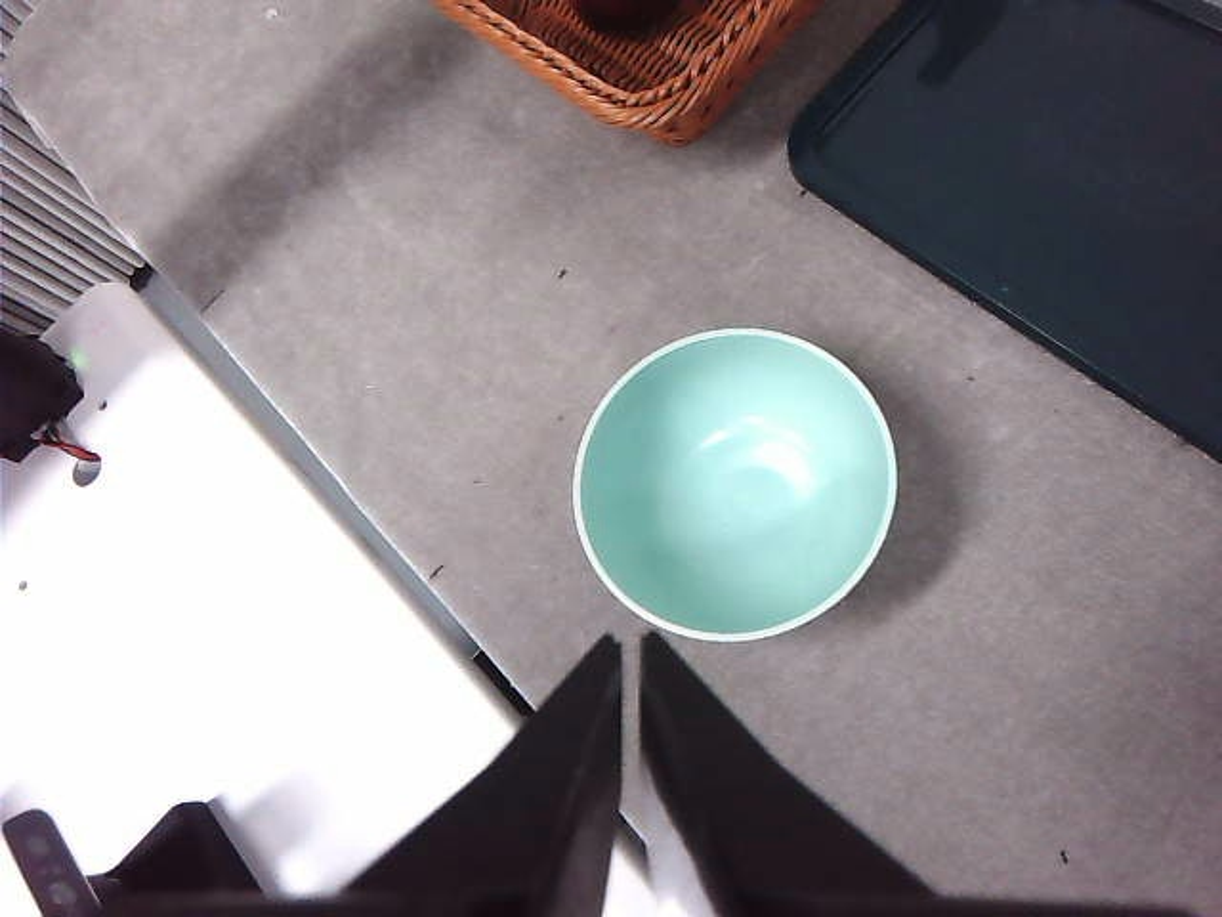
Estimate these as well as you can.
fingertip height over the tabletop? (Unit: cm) 23
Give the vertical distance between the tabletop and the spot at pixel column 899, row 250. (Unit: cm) 0
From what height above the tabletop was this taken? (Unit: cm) 36
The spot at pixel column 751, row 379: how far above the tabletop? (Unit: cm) 3
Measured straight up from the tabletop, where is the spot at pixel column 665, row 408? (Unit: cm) 3
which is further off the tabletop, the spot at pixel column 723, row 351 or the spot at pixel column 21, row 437 spot at pixel column 723, row 351
